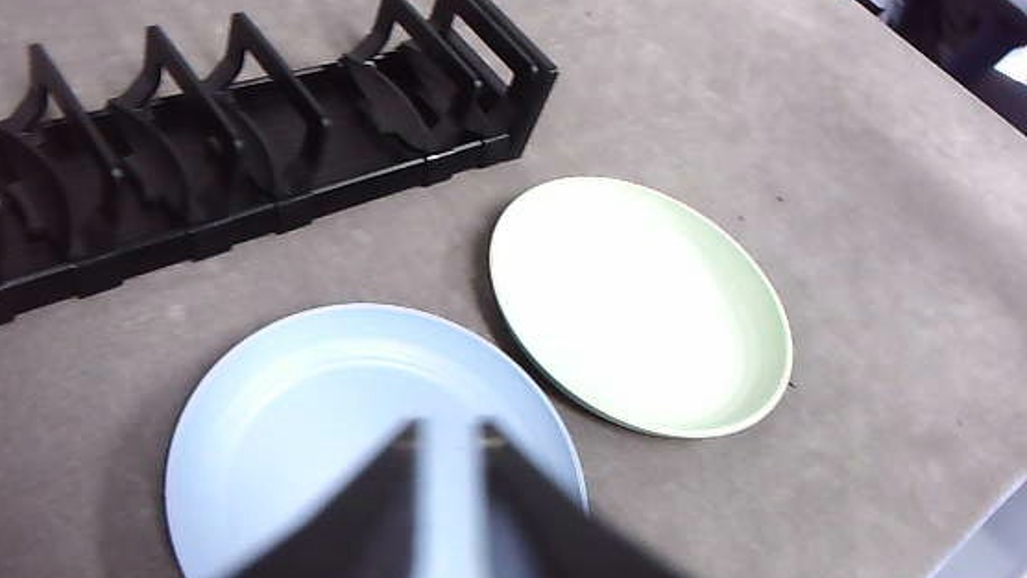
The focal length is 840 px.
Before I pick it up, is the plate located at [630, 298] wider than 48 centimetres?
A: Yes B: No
B
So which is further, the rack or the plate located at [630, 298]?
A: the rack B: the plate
B
